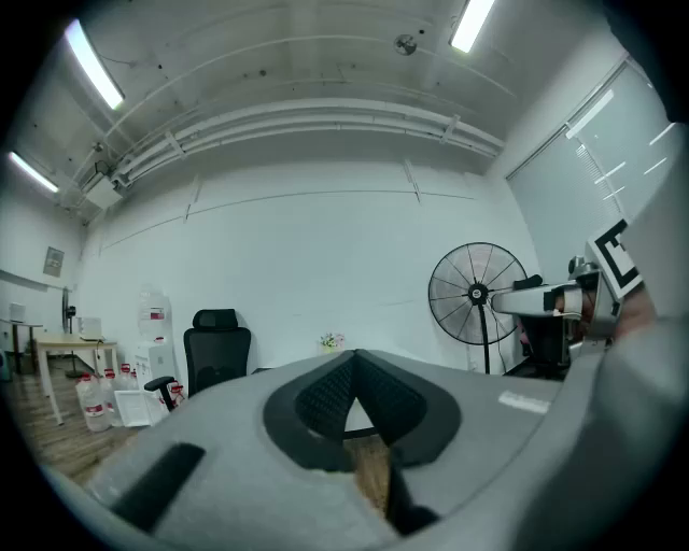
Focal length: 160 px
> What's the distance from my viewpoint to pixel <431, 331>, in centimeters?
122.3cm
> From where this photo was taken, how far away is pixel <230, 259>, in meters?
1.203m
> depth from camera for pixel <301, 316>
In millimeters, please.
1165mm
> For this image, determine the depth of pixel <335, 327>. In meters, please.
1.169m
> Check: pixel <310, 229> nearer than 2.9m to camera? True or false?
true
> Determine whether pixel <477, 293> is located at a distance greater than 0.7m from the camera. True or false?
true
